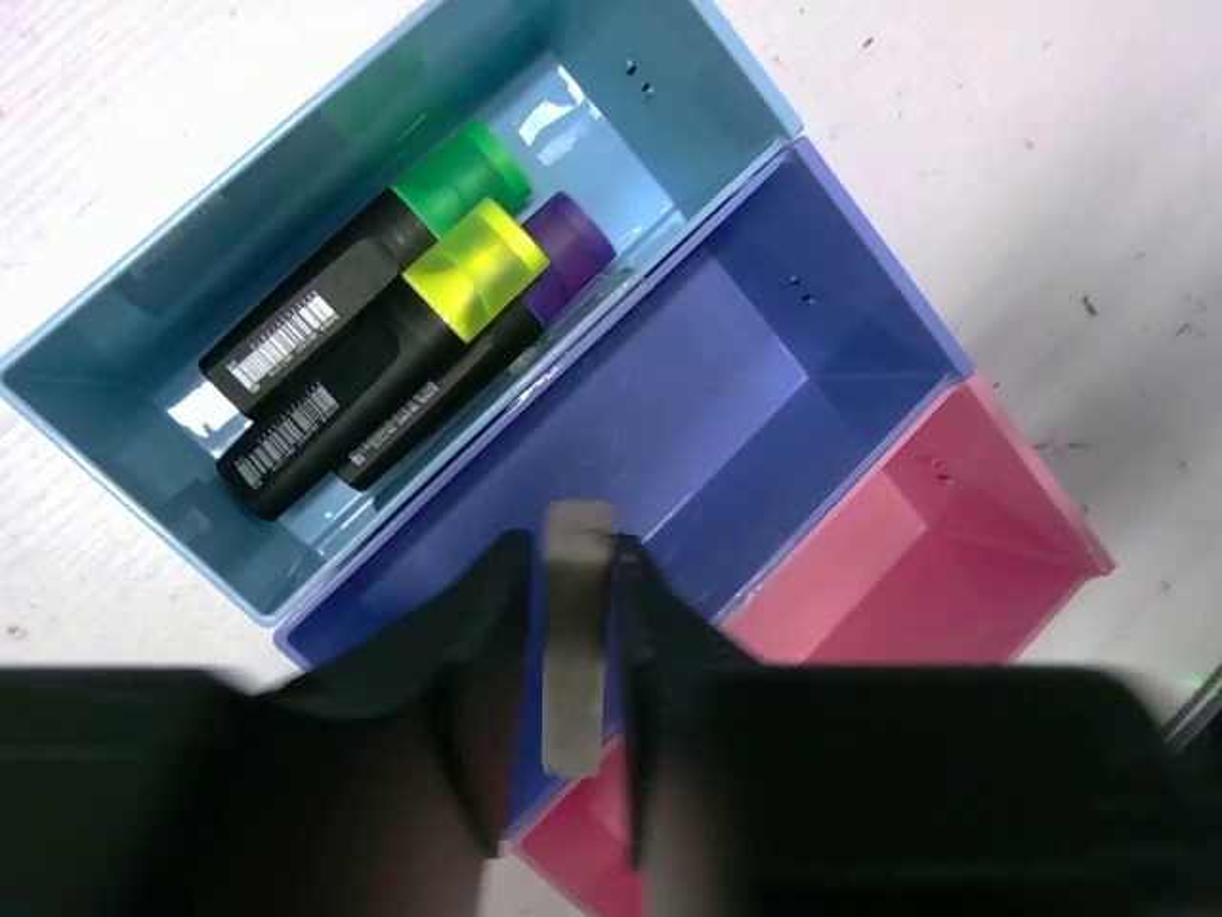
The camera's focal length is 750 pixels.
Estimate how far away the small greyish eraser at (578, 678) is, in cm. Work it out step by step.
Actual size ≈ 5.4 cm
Opposite edges: (578, 780), (580, 499)
Size in pixels = √((580 - 578)² + (780 - 499)²) = 281 px
Distance = focal length · actual size / size in pixels = 750 · 5.4 / 281 = 14.4 cm
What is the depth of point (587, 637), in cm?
13.4
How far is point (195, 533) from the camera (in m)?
0.162
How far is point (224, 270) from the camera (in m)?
0.186
